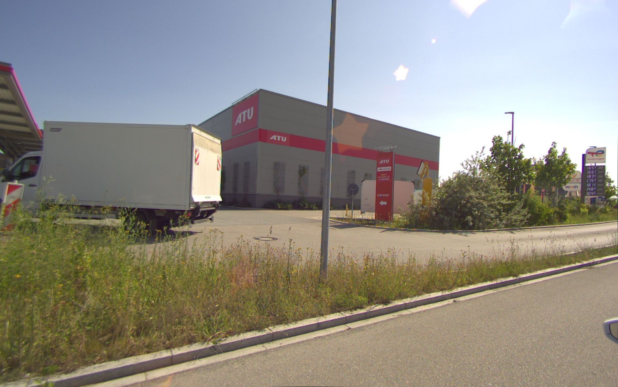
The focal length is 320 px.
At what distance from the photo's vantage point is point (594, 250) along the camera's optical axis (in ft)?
30.2

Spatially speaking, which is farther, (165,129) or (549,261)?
(165,129)

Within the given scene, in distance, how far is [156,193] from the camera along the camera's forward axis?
9.02 meters

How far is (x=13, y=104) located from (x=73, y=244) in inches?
825

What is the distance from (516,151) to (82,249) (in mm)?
21321

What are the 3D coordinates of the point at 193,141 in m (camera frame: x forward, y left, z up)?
(8.95, 3.32, 1.47)

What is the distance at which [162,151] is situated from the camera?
9.01 m

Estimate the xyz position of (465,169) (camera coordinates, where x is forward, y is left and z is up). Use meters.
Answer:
(16.38, -7.97, 1.29)

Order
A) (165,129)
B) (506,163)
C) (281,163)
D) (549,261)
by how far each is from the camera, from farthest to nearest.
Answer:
(281,163) > (506,163) > (165,129) > (549,261)

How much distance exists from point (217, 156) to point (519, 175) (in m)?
17.0

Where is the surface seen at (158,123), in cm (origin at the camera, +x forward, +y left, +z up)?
(898, 433, 196)

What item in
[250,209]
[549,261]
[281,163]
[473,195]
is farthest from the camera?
[281,163]

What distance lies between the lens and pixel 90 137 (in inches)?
359

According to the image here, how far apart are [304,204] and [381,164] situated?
11.5 metres

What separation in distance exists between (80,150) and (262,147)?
16936 millimetres

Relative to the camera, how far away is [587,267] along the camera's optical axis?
23.8 feet

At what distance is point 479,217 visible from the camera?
15.8 m

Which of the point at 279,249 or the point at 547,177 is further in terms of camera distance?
the point at 547,177

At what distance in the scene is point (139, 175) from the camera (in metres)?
9.05

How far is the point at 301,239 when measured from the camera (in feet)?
33.1

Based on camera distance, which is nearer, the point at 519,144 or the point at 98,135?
the point at 98,135

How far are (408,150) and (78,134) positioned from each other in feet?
108

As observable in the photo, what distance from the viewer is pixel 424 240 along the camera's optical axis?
10.9m
